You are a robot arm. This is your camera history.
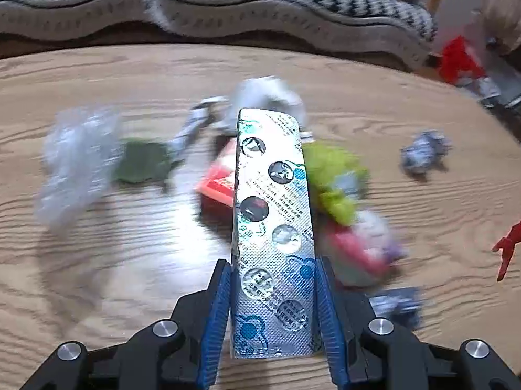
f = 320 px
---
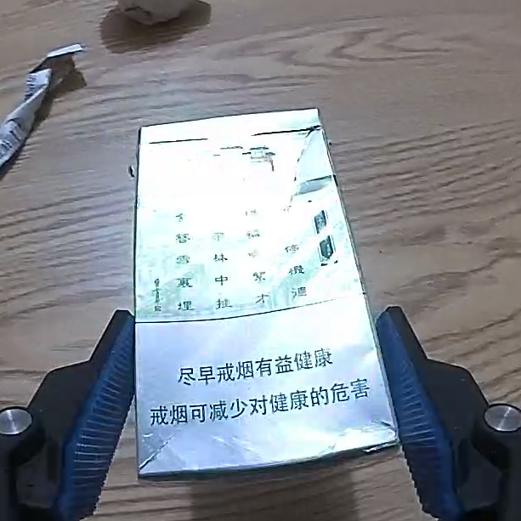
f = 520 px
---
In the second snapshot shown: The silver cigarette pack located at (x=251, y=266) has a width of 54 mm.
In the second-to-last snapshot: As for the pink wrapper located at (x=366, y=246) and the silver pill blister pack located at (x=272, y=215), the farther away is the pink wrapper.
